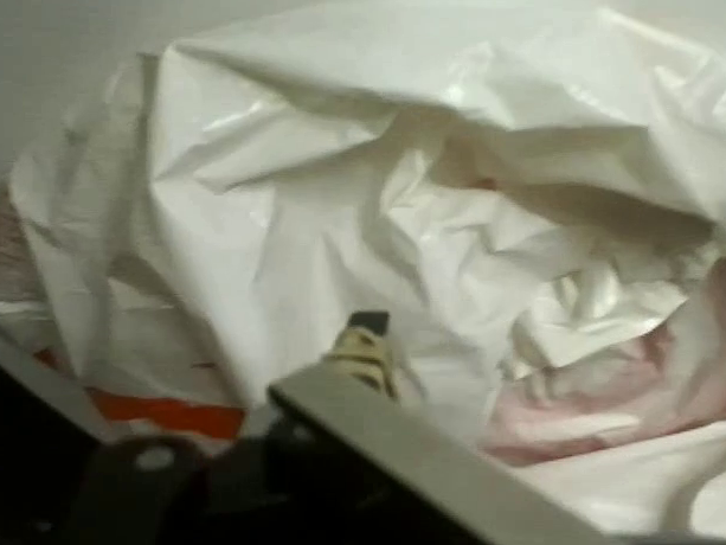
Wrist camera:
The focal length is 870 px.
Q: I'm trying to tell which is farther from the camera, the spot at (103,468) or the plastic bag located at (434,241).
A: The plastic bag located at (434,241)
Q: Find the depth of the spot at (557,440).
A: Approx. 17.9 inches
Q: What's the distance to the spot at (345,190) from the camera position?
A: Approx. 11.3 inches
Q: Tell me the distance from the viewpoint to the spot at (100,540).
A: Approx. 3.7 inches
